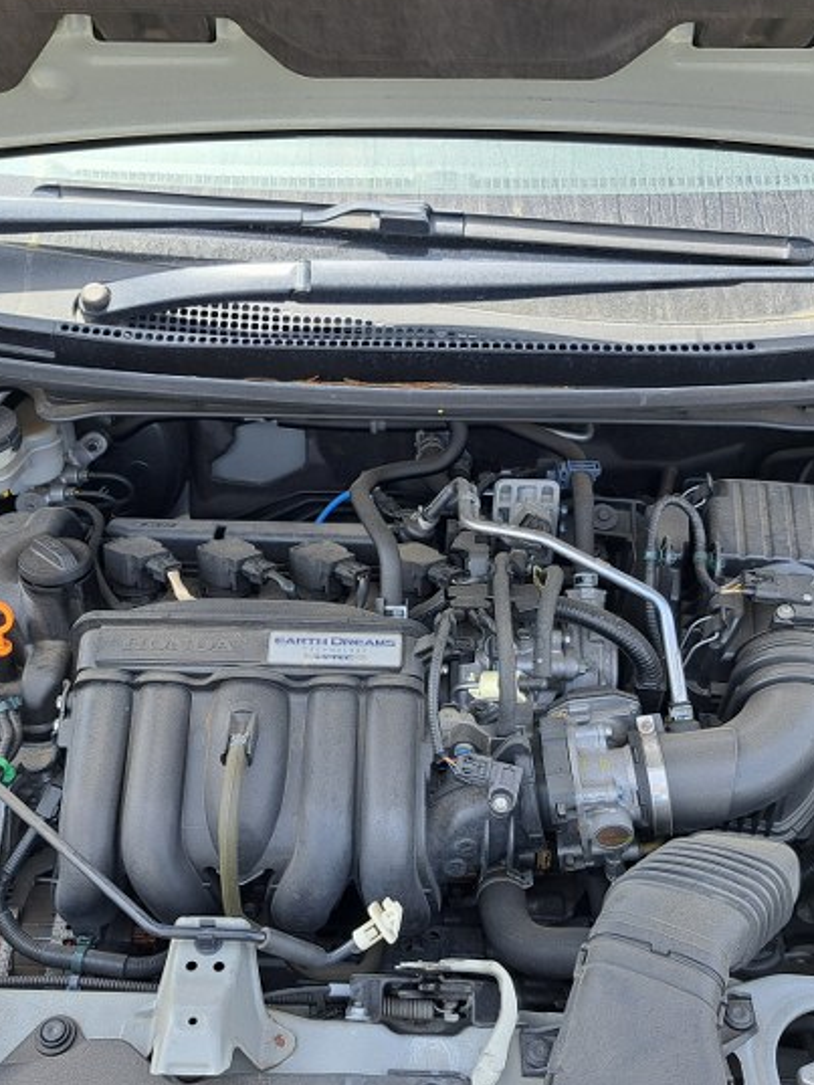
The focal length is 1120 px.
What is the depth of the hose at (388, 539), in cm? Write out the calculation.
Endpoints: (457, 422), (383, 609)
Physical size ≈ 17.4 cm
Size in pixels = √((457 - 383)² + (609 - 422)²) = 201 px
Depth = focal length · physical size / size in pixels = 1120 · 17.4 / 201 = 97.0 cm
